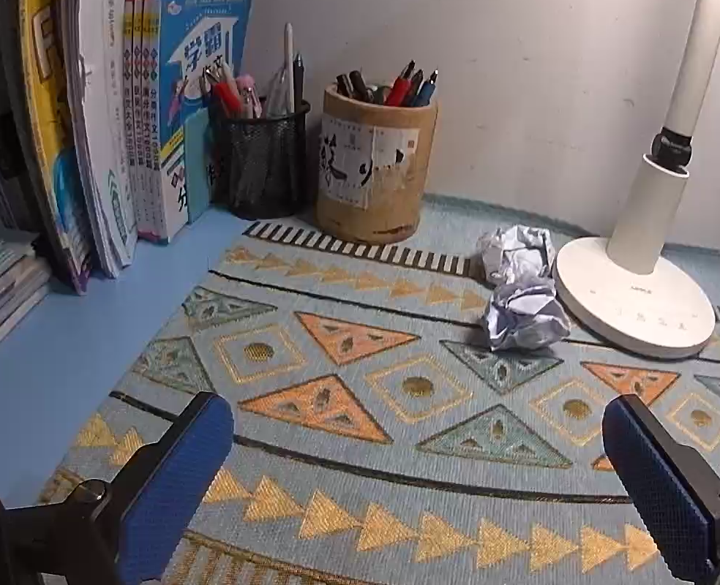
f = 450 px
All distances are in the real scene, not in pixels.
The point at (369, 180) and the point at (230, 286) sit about 138 mm from each other.
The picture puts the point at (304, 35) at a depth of 383 mm.
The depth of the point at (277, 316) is 308 mm.
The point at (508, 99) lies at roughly 375 mm from the camera.
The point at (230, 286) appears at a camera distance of 330 mm.
